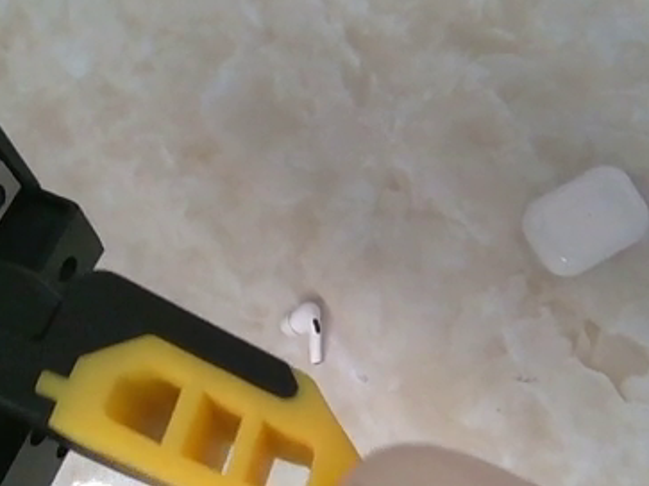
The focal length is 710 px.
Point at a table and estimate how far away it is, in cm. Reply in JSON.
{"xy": [294, 72], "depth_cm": 41.3}
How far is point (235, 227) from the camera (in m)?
0.40
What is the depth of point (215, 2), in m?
0.43
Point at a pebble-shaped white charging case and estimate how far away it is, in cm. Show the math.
Position in the image: (587, 220)
Edges: (533, 250), (638, 192)
Span in the image = √((638 - 533)² + (250 - 192)²) = 120 px
Real span ≈ 5.9 cm
Depth = focal length × real span / span in the image = 710 × 5.9 / 120 = 34.9 cm
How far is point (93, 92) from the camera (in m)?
0.43
